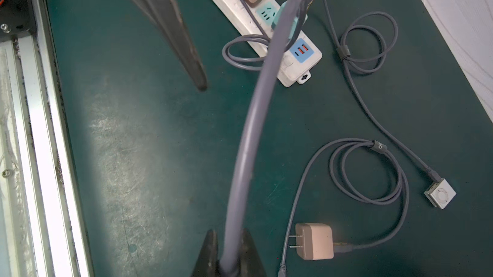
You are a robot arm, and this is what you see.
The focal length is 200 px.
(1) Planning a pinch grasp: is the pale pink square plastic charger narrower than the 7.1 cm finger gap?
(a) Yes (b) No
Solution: (a) Yes
